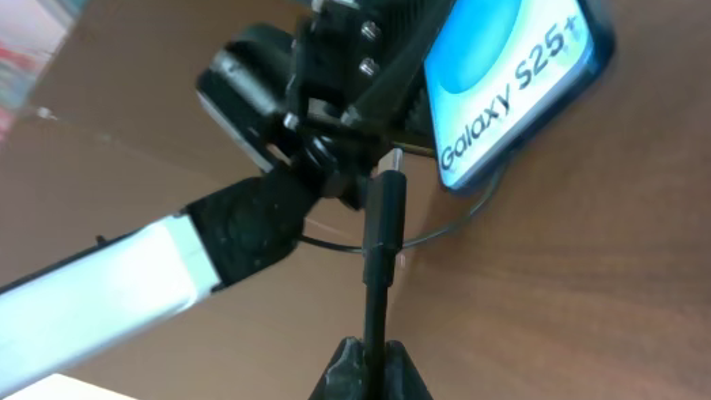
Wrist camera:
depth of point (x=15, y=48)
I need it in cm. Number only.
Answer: 201.2
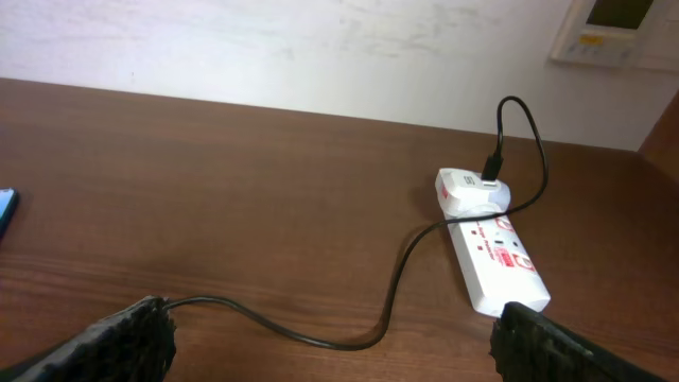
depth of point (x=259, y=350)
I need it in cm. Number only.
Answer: 25.1
